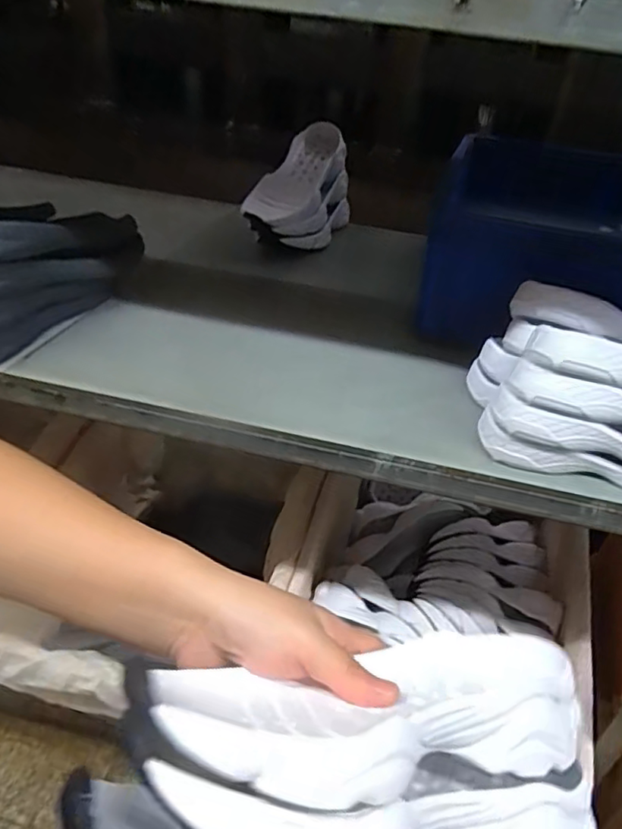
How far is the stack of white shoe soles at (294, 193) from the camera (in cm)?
99.5
